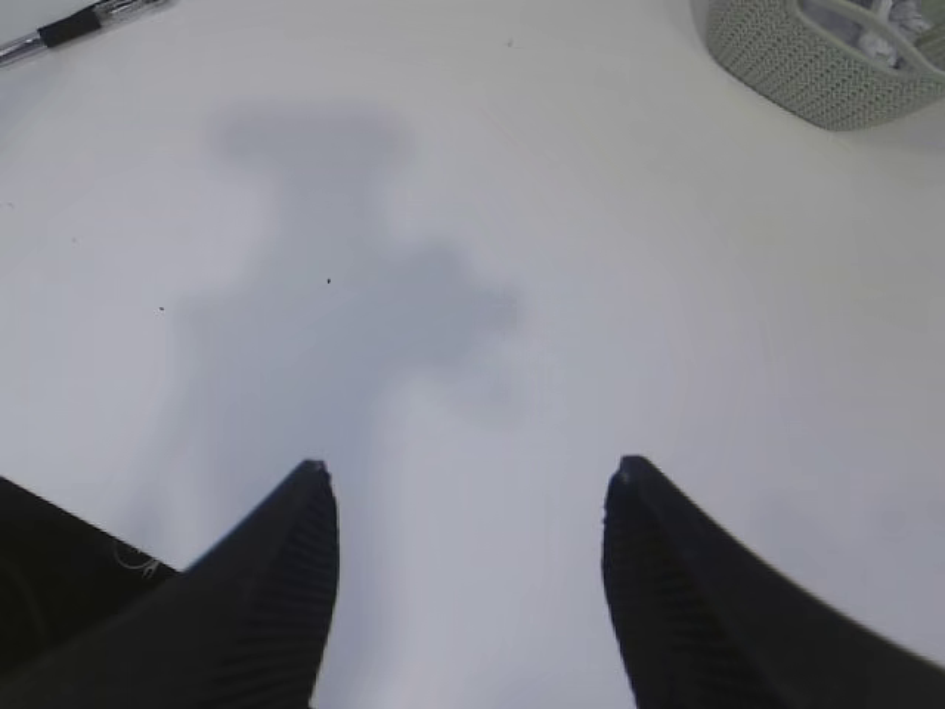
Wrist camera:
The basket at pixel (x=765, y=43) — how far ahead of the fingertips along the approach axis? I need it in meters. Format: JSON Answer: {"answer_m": 0.333}
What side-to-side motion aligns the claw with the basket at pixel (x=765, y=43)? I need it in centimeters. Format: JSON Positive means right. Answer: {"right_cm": 17.3}
